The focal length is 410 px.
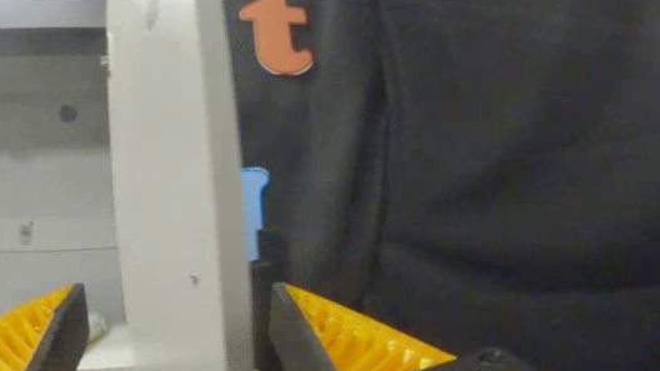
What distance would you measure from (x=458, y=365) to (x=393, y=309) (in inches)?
42.17

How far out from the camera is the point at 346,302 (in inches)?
43.97

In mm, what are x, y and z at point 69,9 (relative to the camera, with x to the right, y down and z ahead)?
(-351, -282, 435)

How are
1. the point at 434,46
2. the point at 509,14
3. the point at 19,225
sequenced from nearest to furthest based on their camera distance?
the point at 19,225, the point at 509,14, the point at 434,46

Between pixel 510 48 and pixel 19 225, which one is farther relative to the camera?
pixel 510 48

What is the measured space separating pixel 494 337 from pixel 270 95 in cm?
90.4

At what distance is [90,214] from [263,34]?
706mm

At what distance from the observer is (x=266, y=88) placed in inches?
40.45

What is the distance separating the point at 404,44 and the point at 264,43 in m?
0.40

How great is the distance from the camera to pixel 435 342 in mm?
982

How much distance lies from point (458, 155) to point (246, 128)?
0.54 meters

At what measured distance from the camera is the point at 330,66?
1.09 meters

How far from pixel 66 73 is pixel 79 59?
0.04 metres

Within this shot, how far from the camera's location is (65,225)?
636 millimetres

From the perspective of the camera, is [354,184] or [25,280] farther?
[354,184]

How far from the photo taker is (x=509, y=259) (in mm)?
854

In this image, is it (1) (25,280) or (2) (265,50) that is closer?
(1) (25,280)

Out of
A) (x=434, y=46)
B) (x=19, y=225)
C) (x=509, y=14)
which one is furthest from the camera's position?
(x=434, y=46)

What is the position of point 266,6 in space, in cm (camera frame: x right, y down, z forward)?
(-15.2, -57.1, 104.1)

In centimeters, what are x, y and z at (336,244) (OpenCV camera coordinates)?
(2.4, 17.6, 107.9)

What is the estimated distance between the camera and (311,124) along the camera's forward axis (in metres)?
1.07

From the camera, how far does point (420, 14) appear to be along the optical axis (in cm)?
103.7

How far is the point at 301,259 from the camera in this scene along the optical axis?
105.4 cm
